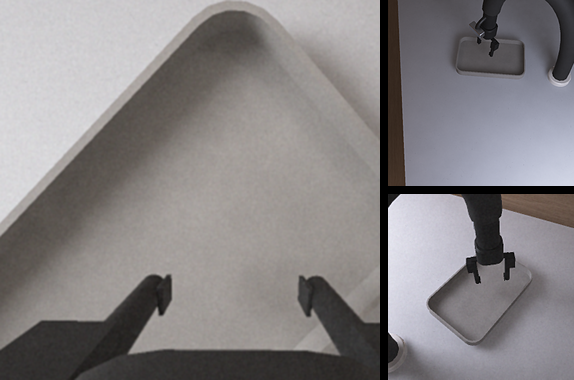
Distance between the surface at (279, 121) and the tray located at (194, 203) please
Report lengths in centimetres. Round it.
Straight line: 7 centimetres.
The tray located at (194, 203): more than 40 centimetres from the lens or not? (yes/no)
no
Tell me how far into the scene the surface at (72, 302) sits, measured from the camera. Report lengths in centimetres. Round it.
About 19 centimetres from the camera.
